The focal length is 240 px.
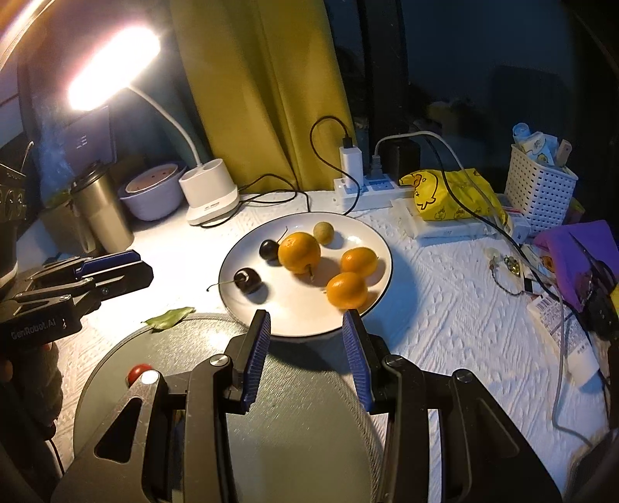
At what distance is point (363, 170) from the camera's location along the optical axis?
0.376 metres

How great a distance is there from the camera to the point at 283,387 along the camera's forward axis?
16.8 cm

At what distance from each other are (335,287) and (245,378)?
14.1 cm

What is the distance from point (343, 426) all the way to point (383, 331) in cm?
9.2

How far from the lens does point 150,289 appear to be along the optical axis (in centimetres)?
27.2

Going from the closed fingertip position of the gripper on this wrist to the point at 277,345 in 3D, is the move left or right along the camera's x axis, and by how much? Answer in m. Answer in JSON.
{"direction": "left", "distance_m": 0.026}

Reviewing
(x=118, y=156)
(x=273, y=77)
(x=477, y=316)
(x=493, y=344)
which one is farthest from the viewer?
(x=118, y=156)

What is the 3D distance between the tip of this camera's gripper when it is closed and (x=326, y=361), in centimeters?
7.6

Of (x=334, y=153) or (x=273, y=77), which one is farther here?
(x=334, y=153)

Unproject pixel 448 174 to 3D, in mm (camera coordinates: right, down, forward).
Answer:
(196, -110, 276)

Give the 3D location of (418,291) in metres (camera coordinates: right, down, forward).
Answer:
(0.113, 0.038, 0.222)

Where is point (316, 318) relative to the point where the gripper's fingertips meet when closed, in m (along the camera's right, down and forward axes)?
(0.008, 0.022, 0.083)

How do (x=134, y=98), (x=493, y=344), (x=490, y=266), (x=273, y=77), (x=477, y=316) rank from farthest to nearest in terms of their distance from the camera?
(x=134, y=98), (x=273, y=77), (x=490, y=266), (x=477, y=316), (x=493, y=344)

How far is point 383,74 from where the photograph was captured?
0.972 ft

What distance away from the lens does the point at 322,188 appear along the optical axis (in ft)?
1.371

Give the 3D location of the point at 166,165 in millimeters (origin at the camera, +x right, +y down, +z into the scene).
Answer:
(-303, -192, 432)

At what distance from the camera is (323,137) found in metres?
0.342

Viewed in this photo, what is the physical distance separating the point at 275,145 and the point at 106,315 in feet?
1.219

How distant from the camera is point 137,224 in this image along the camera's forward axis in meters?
0.418

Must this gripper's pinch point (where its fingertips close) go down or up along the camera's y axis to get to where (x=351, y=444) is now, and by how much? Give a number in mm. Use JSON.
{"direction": "down", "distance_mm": 97}

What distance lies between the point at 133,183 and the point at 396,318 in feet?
1.713

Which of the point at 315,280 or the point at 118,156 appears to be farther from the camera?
the point at 118,156

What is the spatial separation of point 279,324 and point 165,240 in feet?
0.909

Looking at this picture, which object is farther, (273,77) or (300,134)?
(300,134)

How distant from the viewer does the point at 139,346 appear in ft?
0.666

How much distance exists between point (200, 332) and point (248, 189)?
30.4 centimetres

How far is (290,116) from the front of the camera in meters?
0.328
